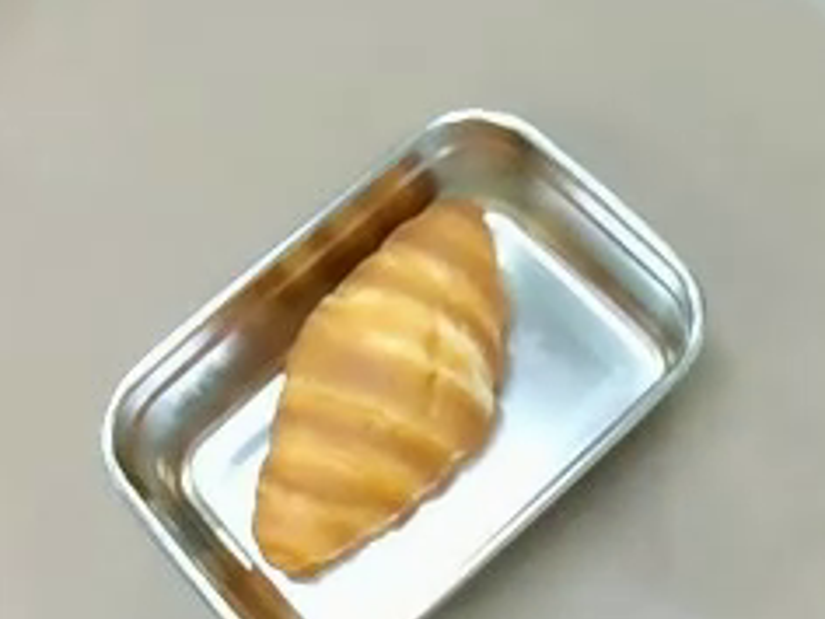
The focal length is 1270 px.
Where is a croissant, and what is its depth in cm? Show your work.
Position in the image: (400, 358)
Edge pixels: (256, 521), (498, 279)
Size in pixels = sqrt((498 - 256)**2 + (521 - 279)**2) = 342 px
Real size ~ 11.8 cm
Distance from the camera = focal length * real size / size in pixels = 1270 * 11.8 / 342 = 43.8 cm
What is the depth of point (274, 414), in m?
0.459
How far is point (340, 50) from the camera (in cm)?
51.6
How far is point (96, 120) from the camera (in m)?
0.521
